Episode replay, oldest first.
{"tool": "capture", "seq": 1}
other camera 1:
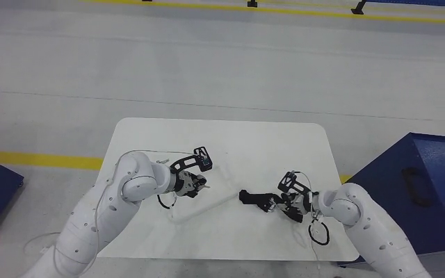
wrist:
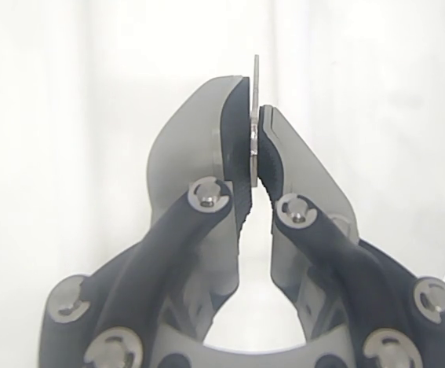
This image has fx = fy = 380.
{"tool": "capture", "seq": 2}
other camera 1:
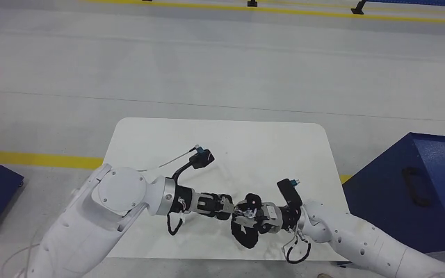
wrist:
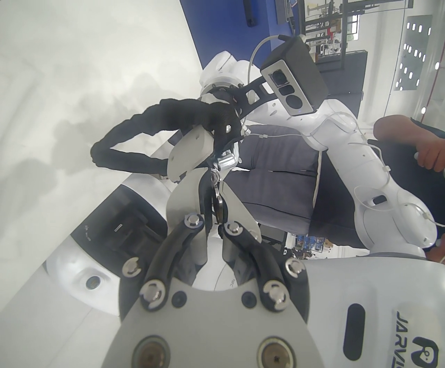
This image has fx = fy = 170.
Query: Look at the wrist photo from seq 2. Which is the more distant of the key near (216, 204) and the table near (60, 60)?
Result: the table
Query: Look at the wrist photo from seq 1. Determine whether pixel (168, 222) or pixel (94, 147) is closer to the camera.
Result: pixel (168, 222)
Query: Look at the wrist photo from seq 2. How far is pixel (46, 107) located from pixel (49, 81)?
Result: approx. 4.3 cm
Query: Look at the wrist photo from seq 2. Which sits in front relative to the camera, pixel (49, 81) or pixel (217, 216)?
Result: pixel (217, 216)
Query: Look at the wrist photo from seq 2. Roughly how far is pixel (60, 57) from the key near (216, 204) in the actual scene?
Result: approx. 36.8 cm
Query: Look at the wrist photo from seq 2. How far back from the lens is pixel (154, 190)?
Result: approx. 82.0 cm
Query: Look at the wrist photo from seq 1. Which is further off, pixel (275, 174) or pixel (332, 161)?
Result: pixel (332, 161)
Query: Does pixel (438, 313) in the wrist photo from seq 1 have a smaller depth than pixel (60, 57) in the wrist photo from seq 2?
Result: yes
